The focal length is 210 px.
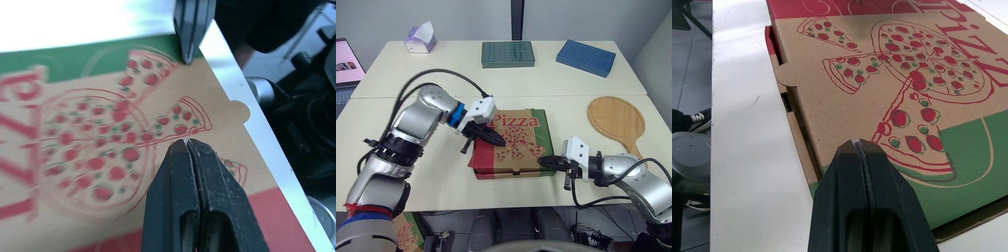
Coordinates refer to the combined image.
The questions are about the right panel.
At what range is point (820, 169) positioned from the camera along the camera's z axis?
0.096 m

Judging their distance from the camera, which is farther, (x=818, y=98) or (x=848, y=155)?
(x=818, y=98)

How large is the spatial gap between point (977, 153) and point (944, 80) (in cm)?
5.7

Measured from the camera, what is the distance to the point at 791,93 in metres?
0.123

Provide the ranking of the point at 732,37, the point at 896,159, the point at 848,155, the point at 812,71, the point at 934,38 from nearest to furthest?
the point at 848,155 → the point at 896,159 → the point at 812,71 → the point at 934,38 → the point at 732,37

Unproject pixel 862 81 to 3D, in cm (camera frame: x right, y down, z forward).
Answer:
(1.4, -3.0, 13.5)

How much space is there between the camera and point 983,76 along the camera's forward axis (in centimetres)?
15.1

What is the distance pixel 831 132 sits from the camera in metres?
0.109

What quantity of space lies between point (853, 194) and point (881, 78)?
0.095 metres

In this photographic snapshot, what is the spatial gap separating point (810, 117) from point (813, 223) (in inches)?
2.47

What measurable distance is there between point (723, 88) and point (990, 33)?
276 mm

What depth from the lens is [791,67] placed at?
0.432 ft

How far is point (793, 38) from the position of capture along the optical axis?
0.487 ft

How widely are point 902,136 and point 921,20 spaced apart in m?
0.138

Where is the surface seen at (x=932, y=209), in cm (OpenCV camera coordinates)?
(4.1, 3.7, 9.0)

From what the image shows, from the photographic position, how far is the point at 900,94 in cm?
13.1

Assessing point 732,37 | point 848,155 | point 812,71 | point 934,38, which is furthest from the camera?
point 732,37

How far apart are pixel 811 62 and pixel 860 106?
0.048 m

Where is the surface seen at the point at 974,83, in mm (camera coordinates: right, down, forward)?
(96, -31, 145)

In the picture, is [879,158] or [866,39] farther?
[866,39]

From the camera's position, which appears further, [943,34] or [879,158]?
[943,34]

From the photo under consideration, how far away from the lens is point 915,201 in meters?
0.062

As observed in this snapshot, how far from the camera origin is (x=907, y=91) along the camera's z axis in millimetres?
130
